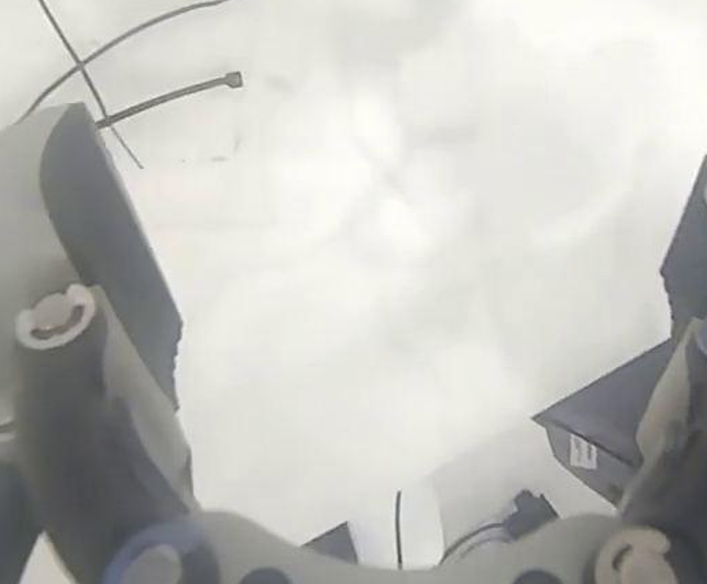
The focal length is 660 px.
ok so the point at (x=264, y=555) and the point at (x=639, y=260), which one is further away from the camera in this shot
The point at (x=639, y=260) is deeper.
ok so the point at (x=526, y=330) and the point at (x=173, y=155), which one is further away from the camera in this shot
The point at (x=526, y=330) is deeper.
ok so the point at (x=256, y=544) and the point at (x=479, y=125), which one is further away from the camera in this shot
The point at (x=479, y=125) is deeper.
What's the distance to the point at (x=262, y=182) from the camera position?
That's 24.3 centimeters.
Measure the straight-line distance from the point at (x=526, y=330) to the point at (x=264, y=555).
It comes to 30.1 centimeters.
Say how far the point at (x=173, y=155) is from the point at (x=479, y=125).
I'd say 12.4 centimeters.
